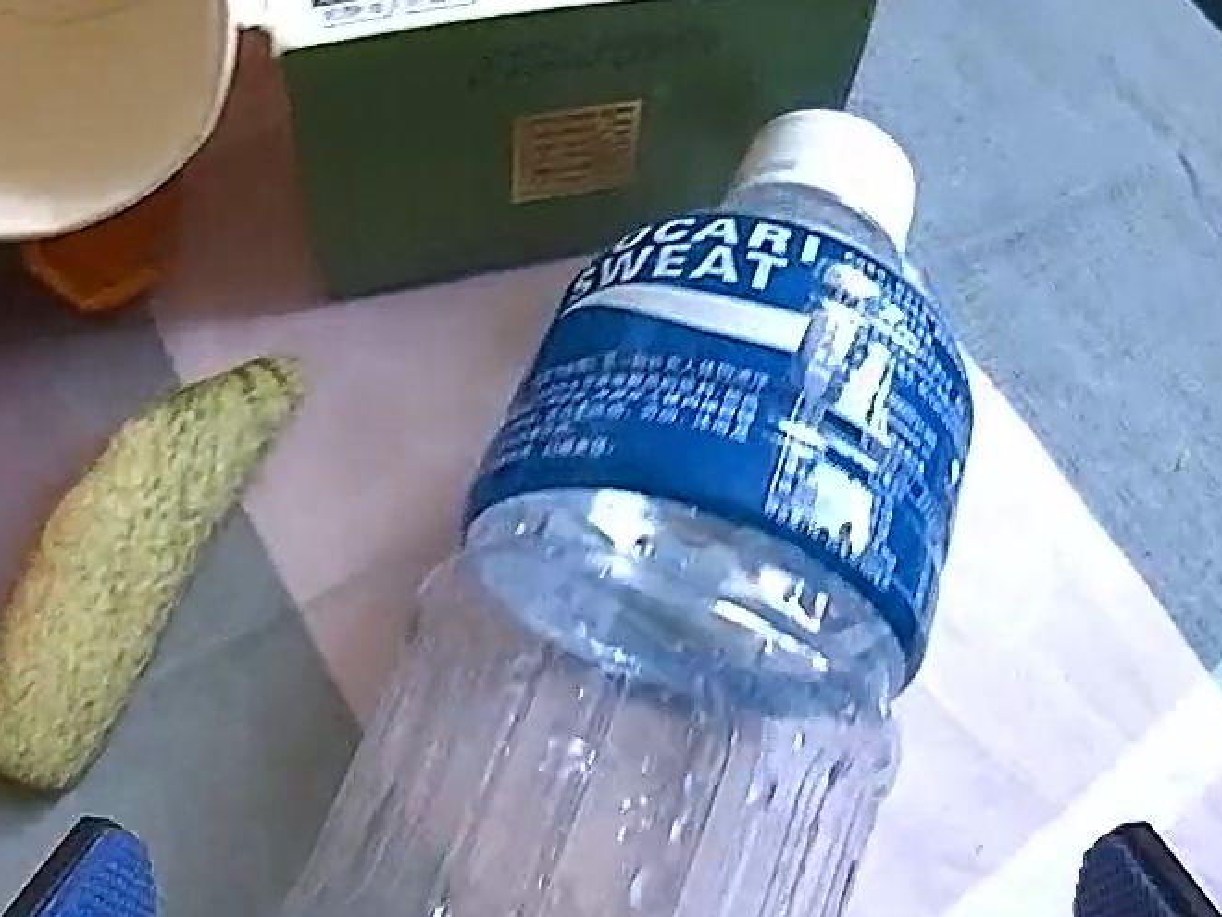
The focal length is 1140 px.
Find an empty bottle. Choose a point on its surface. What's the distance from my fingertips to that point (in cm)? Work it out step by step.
Where the fingertips would meet: at (609, 820), depth ≈ 13.1 cm
Empty bottle: at (663, 673), depth ≈ 12.0 cm
Ahead = object depth - fingertip depth = 12.0 - 13.1 = -1.1 cm
Right of the fingertips ≈ 0.6 cm
Down from the fingertips ≈ -1.9 cm
Total distance = √(ahead² + right² + down²) = √((-1.1)² + 0.6² + (-1.9)²) = 2.3 cm
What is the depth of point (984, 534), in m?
0.196
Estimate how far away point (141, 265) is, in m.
0.194
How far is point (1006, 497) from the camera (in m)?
0.200
